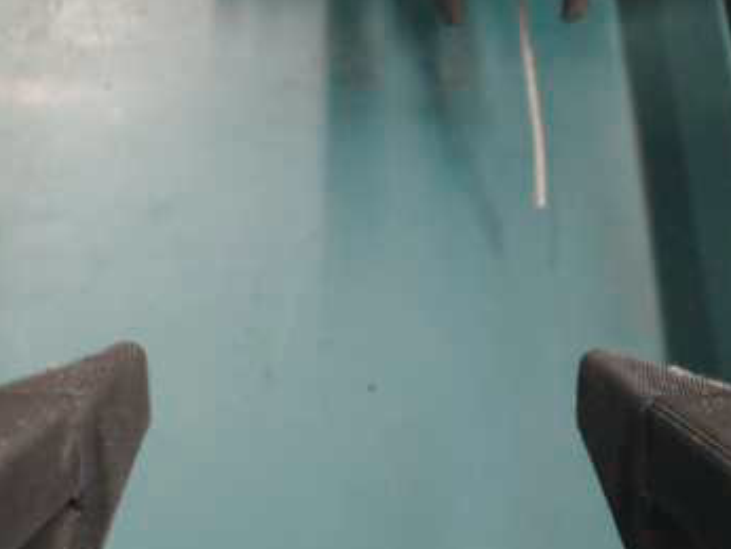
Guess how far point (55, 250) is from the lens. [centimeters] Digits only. 36
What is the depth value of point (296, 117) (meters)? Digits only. 0.40
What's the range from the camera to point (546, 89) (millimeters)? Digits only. 408
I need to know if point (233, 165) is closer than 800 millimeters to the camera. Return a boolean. true
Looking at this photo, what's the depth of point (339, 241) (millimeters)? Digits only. 364
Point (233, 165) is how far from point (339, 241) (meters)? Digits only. 0.04
